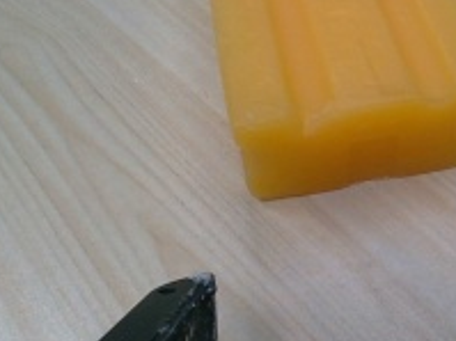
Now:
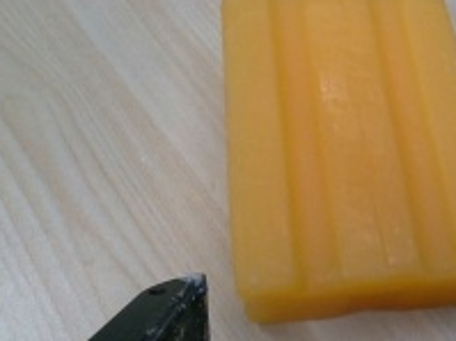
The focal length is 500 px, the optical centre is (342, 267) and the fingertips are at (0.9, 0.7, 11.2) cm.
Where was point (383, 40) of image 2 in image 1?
out of view
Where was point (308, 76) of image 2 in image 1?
out of view
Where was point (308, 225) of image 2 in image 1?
[296, 61]
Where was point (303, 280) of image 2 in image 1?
[299, 117]
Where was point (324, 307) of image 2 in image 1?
[325, 164]
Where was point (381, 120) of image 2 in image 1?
out of view
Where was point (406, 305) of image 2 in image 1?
[409, 167]
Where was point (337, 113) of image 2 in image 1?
out of view
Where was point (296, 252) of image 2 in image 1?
[288, 87]
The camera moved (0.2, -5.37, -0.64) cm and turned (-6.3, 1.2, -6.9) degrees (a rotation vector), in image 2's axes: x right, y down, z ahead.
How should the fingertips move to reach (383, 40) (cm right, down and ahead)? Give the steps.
Match in image 1: out of view, so can't triangulate
Estimated depth ≈ 15.1 cm
Right of the camera = (x - centre x) * depth / focal length = (383 - 342) * 15.1 / 500 = 1.2 cm
Down from the camera = (y - centre y) * depth / focal length = (40 - 267) * 15.1 / 500 = -6.9 cm
Offset = (right, down, depth) - fingertips = (1.2, -6.9, 15.1) - (0.9, 0.7, 11.2) = (0.3, -7.6, 3.9) cm
Between the fingers? no
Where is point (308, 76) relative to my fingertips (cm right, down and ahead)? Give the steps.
Match in image 1: out of view, so can't triangulate
Estimated depth ≈ 14.4 cm
Right of the camera = (x - centre x) * depth / focal length = (308 - 342) * 14.4 / 500 = -1.0 cm
Down from the camera = (y - centre y) * depth / focal length = (76 - 267) * 14.4 / 500 = -5.5 cm
Offset = (right, down, depth) - fingertips = (-1.0, -5.5, 14.4) - (0.9, 0.7, 11.2) = (-1.9, -6.2, 3.2) cm
Between the fingers? no
